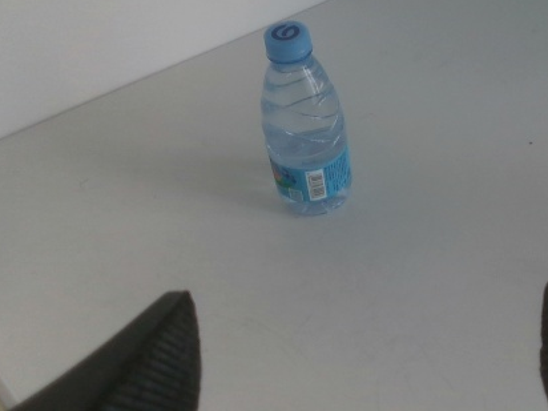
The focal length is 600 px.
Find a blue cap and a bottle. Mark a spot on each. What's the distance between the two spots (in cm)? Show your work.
Blue cap: at (289, 45), depth ≈ 40.8 cm
Bottle: at (299, 104), depth ≈ 43.4 cm
Offset across the image ≈ 3.7 cm
Depth offset = 43.4 - 40.8 = 2.6 cm
Total distance = √(offset across the image² + depth offset²) = √(3.7² + 2.6²) = 4.5 cm
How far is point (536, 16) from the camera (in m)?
0.704
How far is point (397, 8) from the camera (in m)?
0.748
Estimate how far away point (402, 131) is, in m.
0.583
